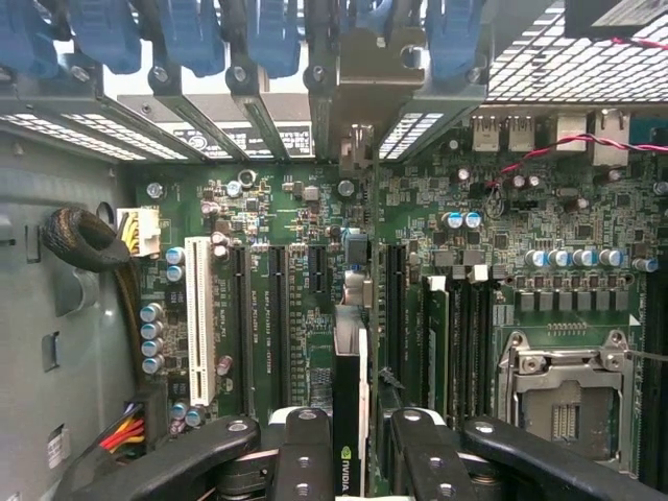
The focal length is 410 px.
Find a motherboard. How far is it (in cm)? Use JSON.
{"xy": [495, 287], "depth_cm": 21.8}
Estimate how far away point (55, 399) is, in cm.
16.1
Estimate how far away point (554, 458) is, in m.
0.087
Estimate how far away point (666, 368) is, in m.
0.225
